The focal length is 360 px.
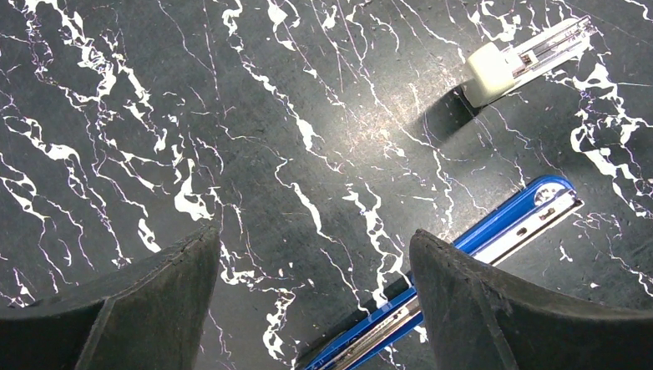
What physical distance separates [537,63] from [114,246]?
40.2 cm

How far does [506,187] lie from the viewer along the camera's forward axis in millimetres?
310

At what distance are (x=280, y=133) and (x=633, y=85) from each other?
0.978 feet

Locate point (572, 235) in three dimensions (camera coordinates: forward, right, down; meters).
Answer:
(0.307, 0.208, 0.043)

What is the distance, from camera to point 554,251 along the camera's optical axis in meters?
0.308

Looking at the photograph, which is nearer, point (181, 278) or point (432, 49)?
point (181, 278)

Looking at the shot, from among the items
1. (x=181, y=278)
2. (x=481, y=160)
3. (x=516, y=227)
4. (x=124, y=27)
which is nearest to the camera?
(x=181, y=278)

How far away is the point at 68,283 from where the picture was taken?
34.2cm

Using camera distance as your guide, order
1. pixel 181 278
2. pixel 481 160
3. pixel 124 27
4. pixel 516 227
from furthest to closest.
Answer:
pixel 124 27
pixel 481 160
pixel 516 227
pixel 181 278

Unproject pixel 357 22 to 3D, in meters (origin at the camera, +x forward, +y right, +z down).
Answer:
(0.319, 0.027, -0.143)

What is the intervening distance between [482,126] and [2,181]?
17.99 inches

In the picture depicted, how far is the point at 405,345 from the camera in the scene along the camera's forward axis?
318 mm

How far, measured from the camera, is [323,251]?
323 mm

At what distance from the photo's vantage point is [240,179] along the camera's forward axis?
12.91 inches

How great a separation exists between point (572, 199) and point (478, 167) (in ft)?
0.238

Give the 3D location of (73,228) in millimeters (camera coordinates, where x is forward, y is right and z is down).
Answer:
(341, -245, 42)

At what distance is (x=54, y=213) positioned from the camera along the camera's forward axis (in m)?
0.342

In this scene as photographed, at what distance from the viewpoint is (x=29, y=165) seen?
34.3 cm

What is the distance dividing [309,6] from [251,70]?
0.076 metres

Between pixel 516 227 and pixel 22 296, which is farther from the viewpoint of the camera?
pixel 22 296

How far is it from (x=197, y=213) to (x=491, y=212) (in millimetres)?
262

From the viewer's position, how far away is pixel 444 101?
1.030 ft

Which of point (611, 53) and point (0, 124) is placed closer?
point (611, 53)
